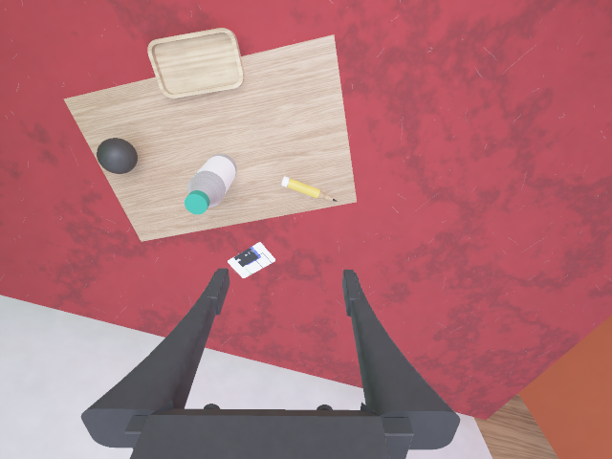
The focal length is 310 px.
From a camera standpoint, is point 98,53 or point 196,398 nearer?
point 98,53

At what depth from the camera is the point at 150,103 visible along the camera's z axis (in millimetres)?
492

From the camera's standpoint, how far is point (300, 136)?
0.516 metres

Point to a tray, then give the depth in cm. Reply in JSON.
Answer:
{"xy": [197, 62], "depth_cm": 46.1}

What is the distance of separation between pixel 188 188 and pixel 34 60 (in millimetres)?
308

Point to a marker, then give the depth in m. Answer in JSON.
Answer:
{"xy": [305, 188], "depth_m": 0.545}

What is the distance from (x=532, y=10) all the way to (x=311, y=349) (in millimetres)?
751

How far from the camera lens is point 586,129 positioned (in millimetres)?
513

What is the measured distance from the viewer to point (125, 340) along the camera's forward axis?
2.489 ft

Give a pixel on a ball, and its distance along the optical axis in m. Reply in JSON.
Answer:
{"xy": [117, 156], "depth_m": 0.480}

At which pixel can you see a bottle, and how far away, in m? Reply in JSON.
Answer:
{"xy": [210, 184], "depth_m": 0.435}

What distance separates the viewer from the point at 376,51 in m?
0.458

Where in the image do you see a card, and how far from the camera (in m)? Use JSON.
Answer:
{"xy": [251, 260], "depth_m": 0.641}

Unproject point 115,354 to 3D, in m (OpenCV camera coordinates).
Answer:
(-0.440, 0.288, 0.723)

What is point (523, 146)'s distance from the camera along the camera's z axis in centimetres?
52.7

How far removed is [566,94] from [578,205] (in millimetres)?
213

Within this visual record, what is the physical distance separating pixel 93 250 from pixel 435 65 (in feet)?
2.301

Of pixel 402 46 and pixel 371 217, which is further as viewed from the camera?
pixel 371 217

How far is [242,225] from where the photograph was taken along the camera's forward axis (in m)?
0.601

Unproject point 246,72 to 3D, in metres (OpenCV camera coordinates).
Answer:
(-0.090, -0.236, 0.470)

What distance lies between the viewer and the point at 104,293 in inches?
26.95

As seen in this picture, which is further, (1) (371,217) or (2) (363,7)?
(1) (371,217)
